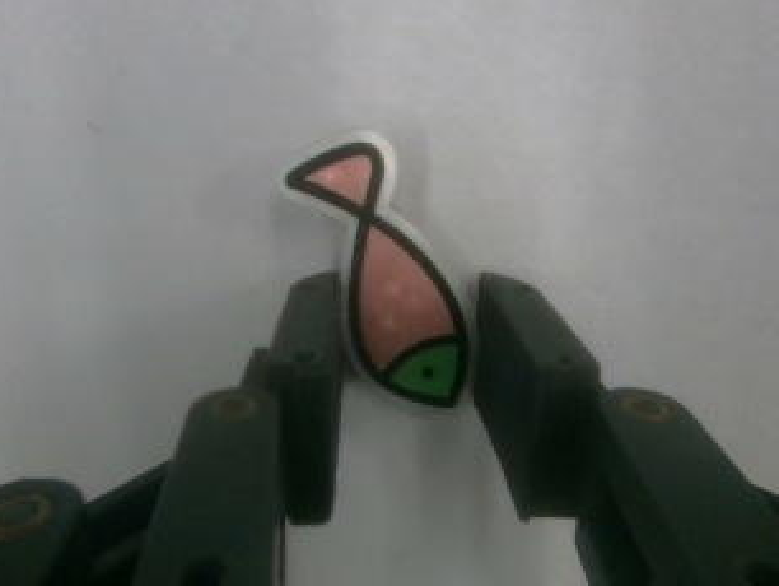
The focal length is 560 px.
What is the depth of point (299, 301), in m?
0.09
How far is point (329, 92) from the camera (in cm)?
10.4
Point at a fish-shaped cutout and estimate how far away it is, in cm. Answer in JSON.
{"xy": [403, 322], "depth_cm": 8.7}
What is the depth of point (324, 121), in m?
0.10
